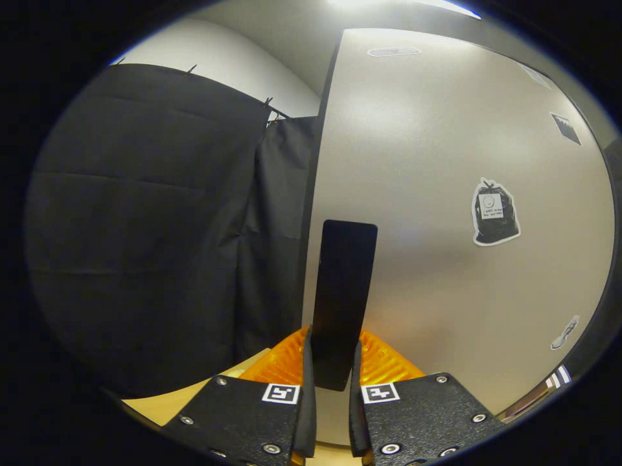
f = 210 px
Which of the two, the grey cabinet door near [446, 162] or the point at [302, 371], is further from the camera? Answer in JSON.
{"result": "grey cabinet door near [446, 162]"}
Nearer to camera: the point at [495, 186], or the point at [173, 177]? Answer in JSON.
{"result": "point at [495, 186]"}
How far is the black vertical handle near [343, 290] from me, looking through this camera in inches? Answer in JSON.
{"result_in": 4.6}
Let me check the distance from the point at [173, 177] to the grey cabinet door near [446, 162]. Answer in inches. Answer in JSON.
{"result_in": 29.6}
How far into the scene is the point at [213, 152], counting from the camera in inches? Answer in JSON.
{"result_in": 27.7}
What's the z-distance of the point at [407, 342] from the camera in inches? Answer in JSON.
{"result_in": 5.0}
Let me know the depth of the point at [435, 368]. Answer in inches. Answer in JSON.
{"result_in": 4.5}
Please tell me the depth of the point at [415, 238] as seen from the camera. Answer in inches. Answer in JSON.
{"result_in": 5.2}
